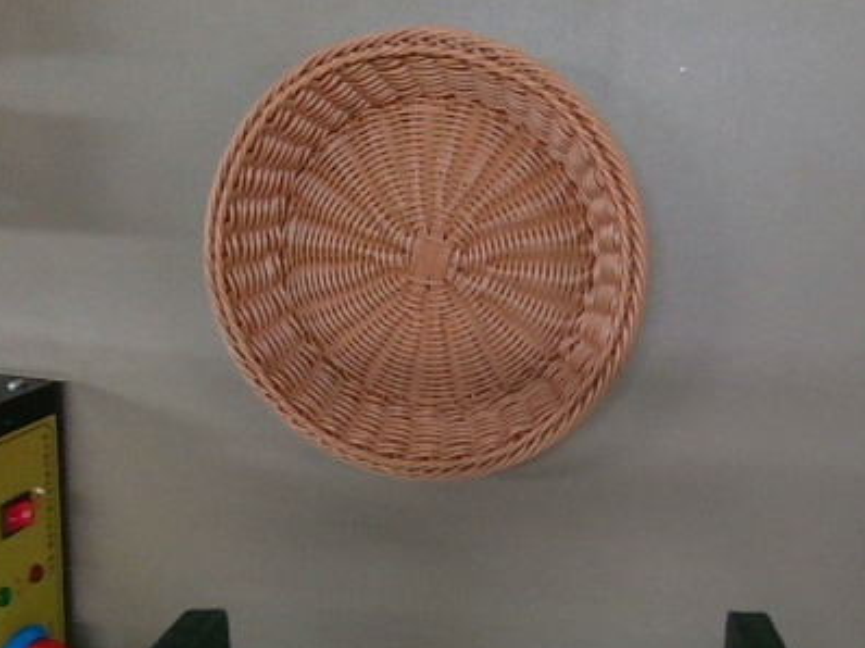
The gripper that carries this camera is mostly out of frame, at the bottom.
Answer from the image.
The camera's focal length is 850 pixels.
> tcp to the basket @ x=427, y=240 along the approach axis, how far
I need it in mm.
439 mm
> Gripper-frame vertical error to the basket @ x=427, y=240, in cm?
Up: 6.0 cm
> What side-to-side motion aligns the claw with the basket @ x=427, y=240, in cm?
Left: 6.9 cm
